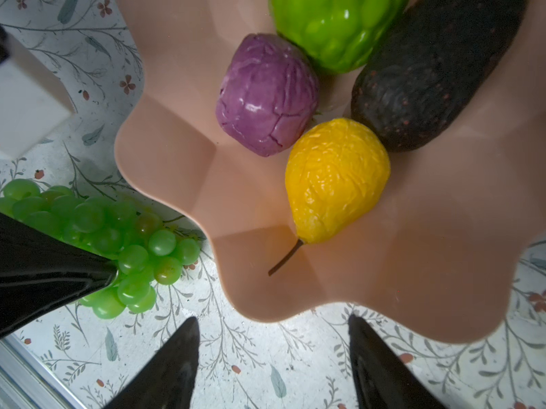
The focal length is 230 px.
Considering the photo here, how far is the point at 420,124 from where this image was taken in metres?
0.106

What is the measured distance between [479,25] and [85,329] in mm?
341

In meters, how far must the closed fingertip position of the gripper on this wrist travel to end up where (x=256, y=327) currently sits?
0.103

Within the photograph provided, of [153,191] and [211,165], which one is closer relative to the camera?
[153,191]

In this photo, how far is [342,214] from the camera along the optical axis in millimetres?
108

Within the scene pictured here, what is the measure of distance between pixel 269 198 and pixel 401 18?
0.363 feet

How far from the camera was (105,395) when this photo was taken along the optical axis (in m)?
0.221

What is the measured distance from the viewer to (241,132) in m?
0.120

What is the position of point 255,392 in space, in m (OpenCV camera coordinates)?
(-0.014, 0.145, 0.192)

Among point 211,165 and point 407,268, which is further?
point 211,165

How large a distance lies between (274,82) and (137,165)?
0.082 m

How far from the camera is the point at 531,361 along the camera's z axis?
152 mm

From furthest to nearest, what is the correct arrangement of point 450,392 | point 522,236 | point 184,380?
point 450,392
point 522,236
point 184,380

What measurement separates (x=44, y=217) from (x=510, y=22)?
0.263 meters

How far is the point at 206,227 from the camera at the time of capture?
13.3 centimetres

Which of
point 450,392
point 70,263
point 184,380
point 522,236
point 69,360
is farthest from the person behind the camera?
point 69,360

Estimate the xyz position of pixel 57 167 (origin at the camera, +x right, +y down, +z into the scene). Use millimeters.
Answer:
(-196, -32, 212)

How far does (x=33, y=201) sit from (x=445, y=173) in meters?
0.261

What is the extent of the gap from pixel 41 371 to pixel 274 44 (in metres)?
0.350

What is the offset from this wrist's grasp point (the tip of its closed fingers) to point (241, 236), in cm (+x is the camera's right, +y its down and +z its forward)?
(-1.9, -3.1, 4.1)

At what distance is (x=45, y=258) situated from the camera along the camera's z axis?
11.8cm

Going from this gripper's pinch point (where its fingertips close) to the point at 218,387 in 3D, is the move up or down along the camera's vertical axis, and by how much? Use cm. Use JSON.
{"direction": "down", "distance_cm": 9.6}

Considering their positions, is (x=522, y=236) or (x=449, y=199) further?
(x=449, y=199)

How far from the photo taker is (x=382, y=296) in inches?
4.59

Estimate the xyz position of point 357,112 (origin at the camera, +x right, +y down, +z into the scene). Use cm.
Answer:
(4.5, -4.6, 12.0)

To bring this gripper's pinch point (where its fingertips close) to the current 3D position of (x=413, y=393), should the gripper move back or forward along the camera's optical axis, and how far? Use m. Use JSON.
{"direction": "back", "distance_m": 0.037}

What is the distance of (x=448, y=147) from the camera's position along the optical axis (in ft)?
0.435
